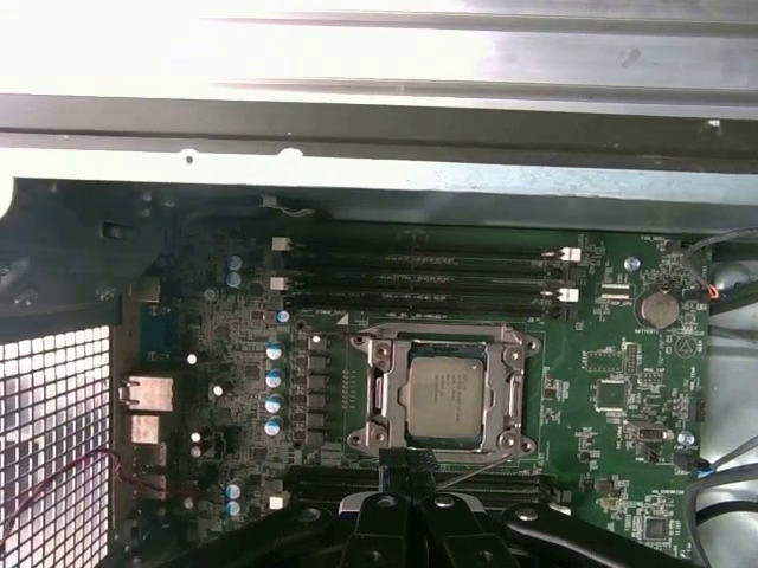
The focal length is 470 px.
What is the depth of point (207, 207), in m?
0.213
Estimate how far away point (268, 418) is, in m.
0.261
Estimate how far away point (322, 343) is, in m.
0.254
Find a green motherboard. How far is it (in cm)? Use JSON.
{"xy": [593, 318], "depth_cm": 25.8}
